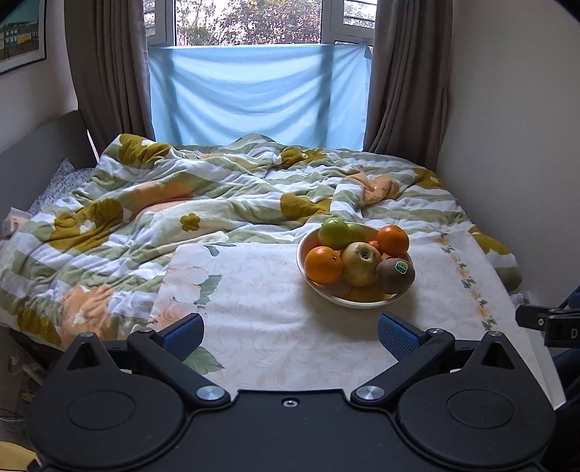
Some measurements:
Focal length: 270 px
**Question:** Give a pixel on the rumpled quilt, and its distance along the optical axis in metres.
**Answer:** <203, 203>, 0.84 m

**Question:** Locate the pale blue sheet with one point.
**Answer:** <254, 98>

